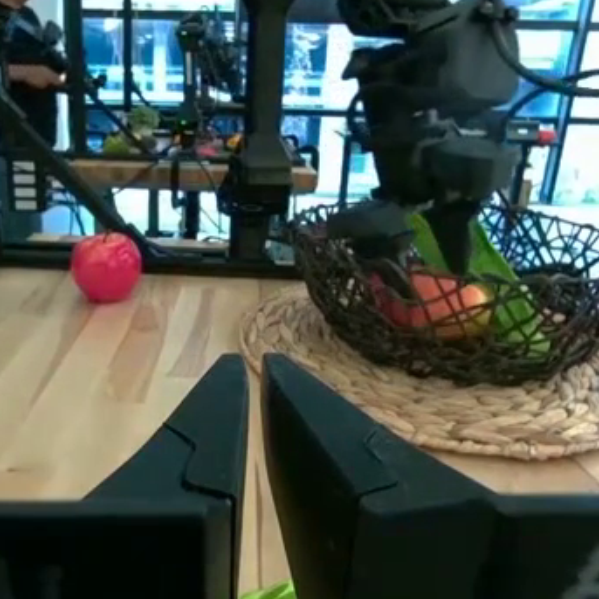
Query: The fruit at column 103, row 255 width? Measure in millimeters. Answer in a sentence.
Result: A gripper closing on the fruit at column 103, row 255 needs an opening of about 77 mm.
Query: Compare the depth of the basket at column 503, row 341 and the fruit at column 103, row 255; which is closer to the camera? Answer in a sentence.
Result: Between the basket at column 503, row 341 and the fruit at column 103, row 255, the lens is nearest to the basket.
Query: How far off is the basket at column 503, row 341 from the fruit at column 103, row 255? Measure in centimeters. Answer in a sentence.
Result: The distance of the fruit at column 103, row 255 from the basket at column 503, row 341 is about 40.2 cm.
